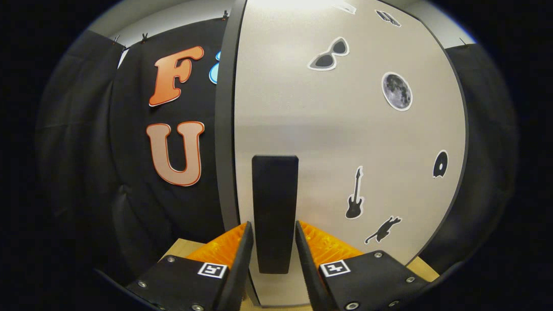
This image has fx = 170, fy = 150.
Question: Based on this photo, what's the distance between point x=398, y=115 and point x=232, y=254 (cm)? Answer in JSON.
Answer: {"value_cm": 19.3}

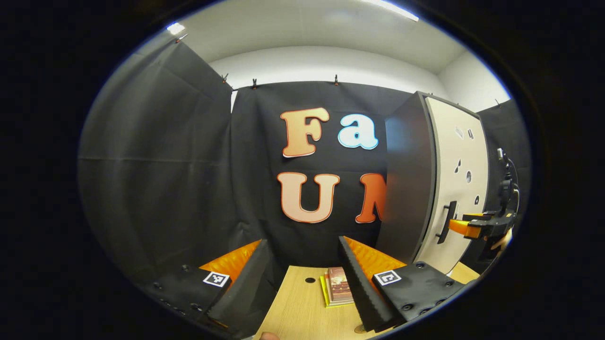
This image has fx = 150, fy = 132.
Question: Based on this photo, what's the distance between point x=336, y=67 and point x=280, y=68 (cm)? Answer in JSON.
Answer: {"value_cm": 49.3}

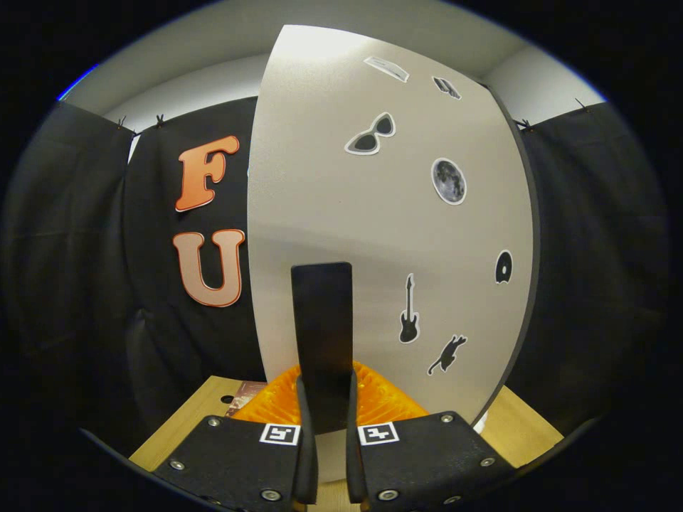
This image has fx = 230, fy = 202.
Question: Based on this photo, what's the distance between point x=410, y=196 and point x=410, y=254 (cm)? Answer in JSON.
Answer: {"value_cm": 4.5}

